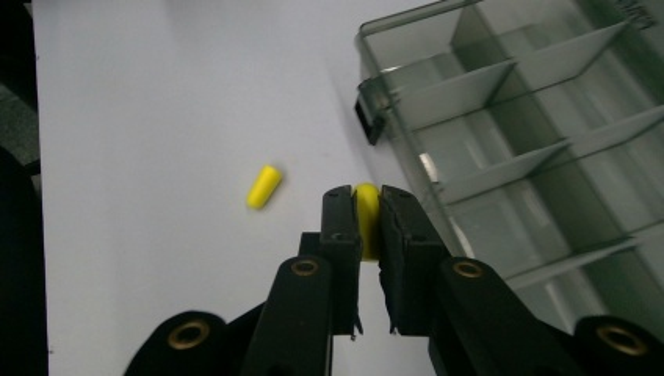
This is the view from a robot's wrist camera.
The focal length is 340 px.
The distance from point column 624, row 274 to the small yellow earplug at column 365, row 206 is 0.134 metres.
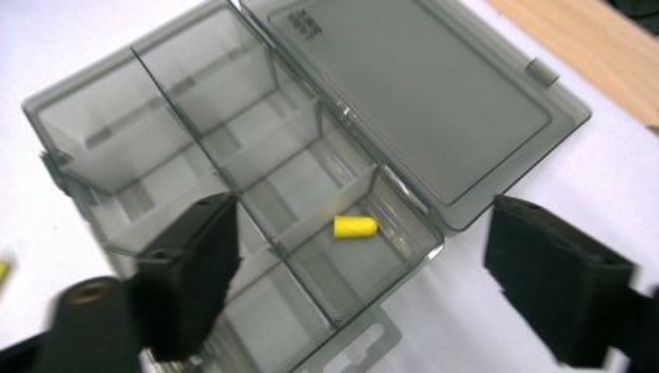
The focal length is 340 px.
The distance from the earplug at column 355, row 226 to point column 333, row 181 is 0.034 metres.
